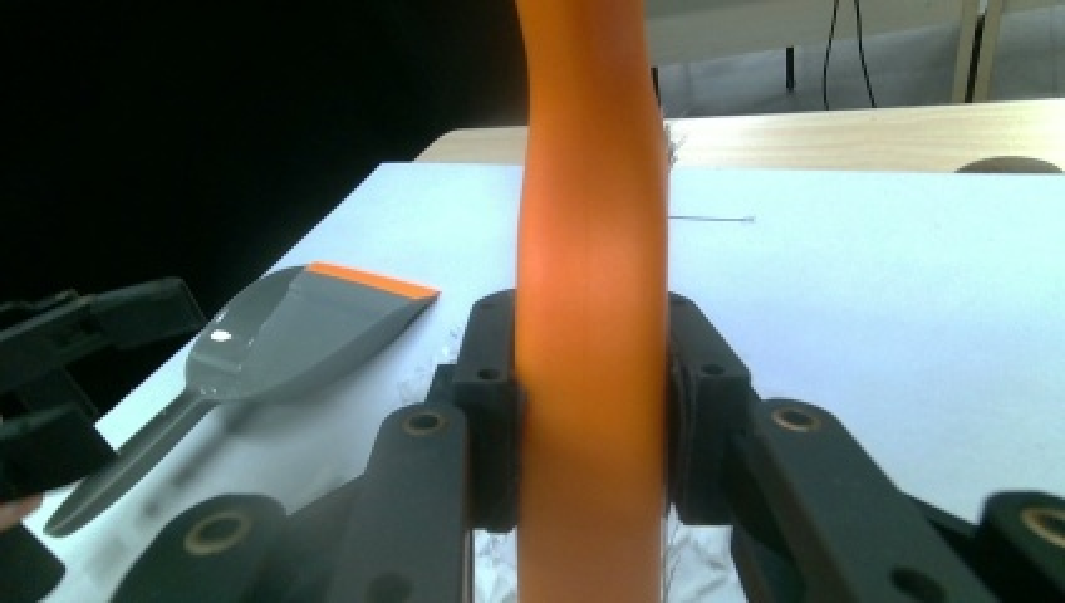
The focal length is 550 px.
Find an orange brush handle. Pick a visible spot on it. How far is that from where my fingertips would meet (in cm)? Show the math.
Where the fingertips would meet: at (574, 332), depth ≈ 11.2 cm
Orange brush handle: at (589, 345), depth ≈ 7.9 cm
Ahead = object depth - fingertip depth = 7.9 - 11.2 = -3.3 cm
Right of the fingertips ≈ -0.1 cm
Down from the fingertips ≈ 0.0 cm
Distance = √(ahead² + right² + down²) = √((-3.3)² + (-0.1)² + 0.0²) = 3.3 cm
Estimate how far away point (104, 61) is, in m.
0.85
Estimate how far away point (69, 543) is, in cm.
35.8
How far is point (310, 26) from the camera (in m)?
1.08
